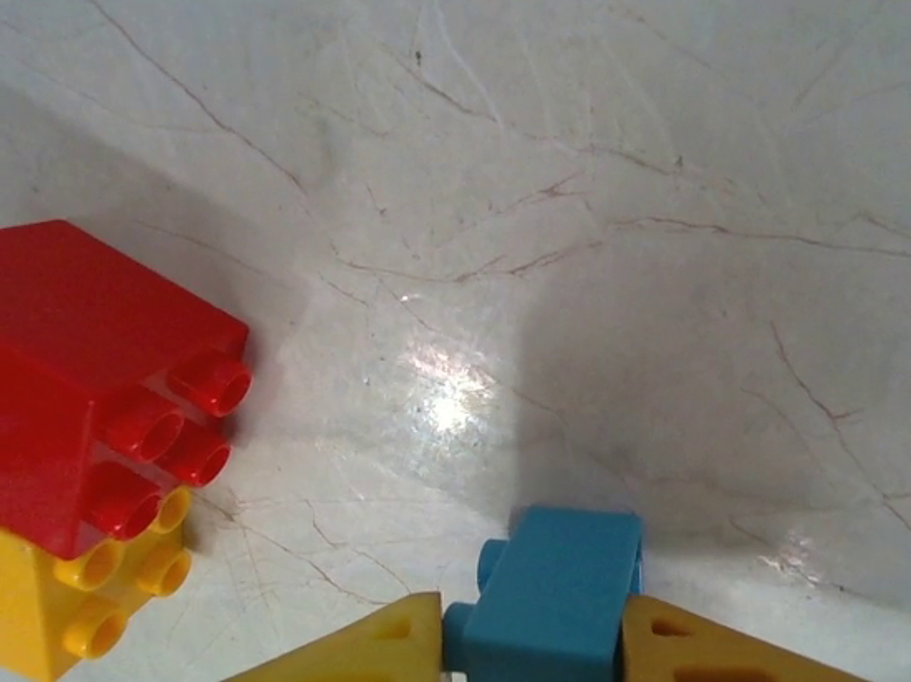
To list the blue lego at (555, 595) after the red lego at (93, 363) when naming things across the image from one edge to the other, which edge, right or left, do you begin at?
left
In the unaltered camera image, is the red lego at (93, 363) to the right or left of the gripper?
left
